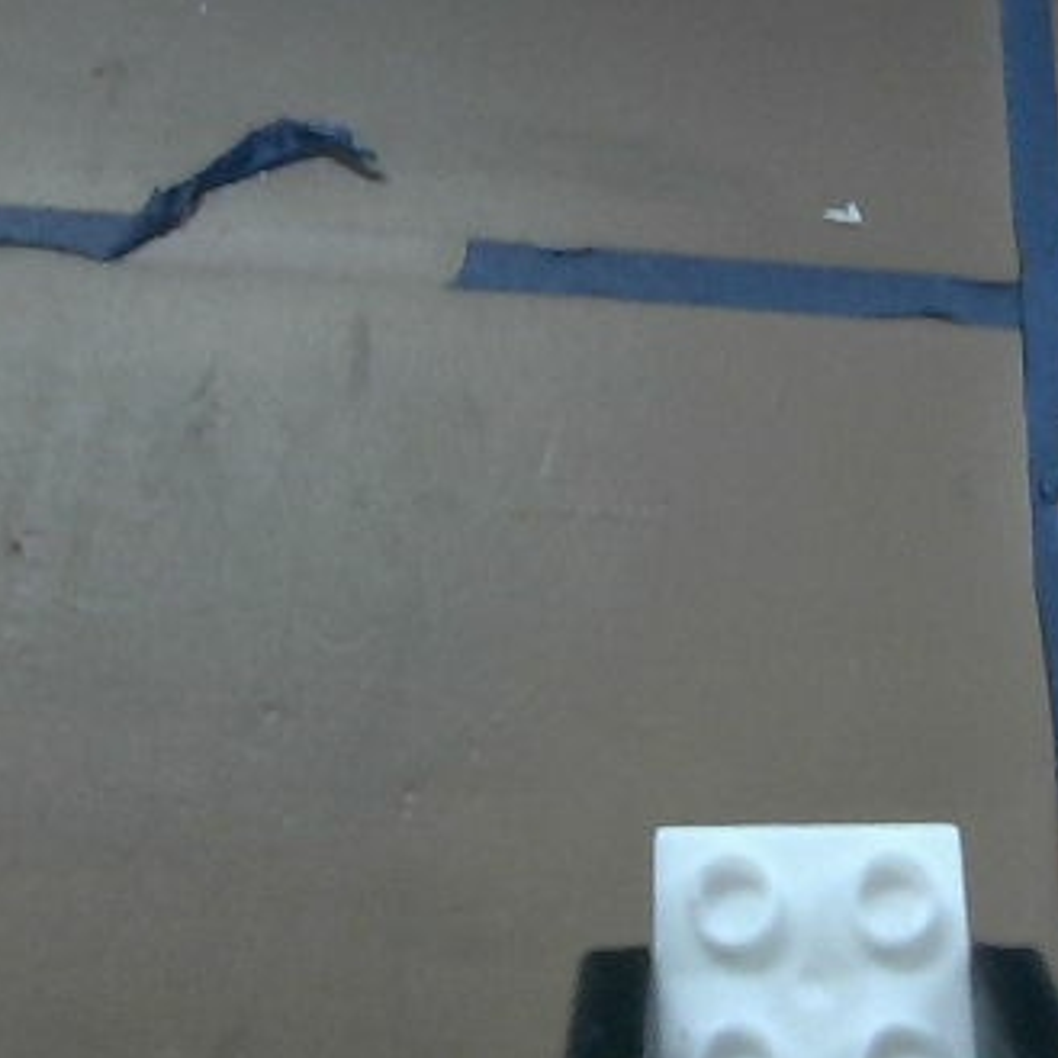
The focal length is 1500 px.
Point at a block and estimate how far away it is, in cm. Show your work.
Location: (811, 1001)
Edge pixels: (654, 994), (966, 990)
Span in pixels = √((966 − 654)² + (994 − 990)²) = 312 px
Actual span ≈ 3.1 cm
Depth = focal length × actual span ÷ span in pixels = 1500 × 3.1 ÷ 312 = 14.9 cm
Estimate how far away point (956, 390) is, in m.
0.259
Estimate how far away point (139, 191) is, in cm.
26.2
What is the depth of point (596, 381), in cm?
25.5
